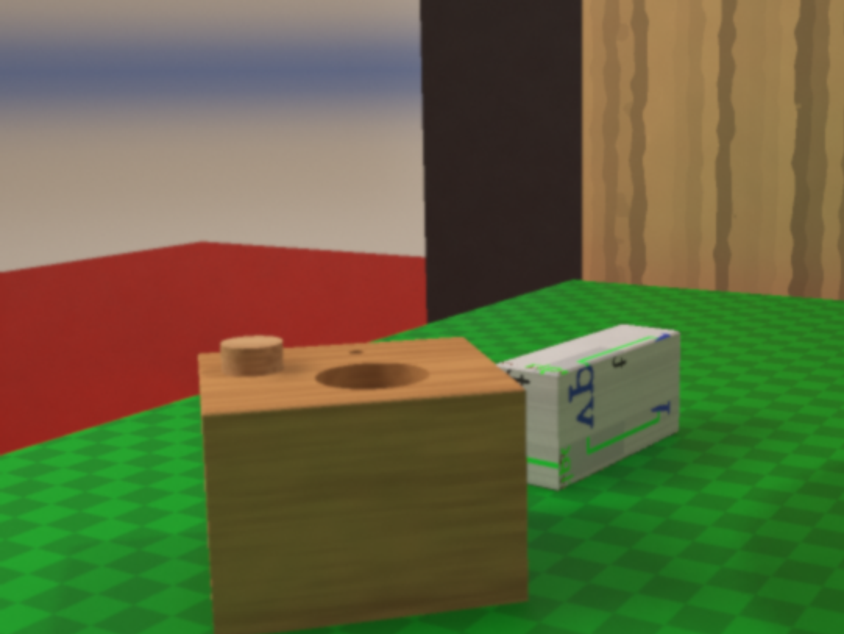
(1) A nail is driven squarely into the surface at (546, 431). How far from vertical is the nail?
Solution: 90°.
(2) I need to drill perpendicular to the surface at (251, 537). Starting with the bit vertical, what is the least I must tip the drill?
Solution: 90°.
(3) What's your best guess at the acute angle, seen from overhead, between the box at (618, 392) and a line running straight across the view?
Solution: 50°.
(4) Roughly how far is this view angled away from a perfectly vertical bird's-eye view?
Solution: 79°.
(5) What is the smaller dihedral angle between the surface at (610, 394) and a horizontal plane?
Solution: 90°.
